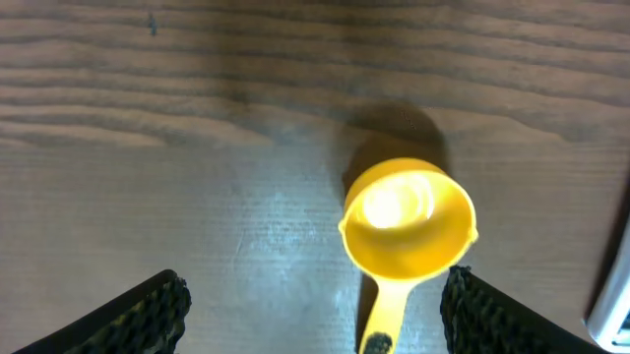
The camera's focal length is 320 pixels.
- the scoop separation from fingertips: 107 mm
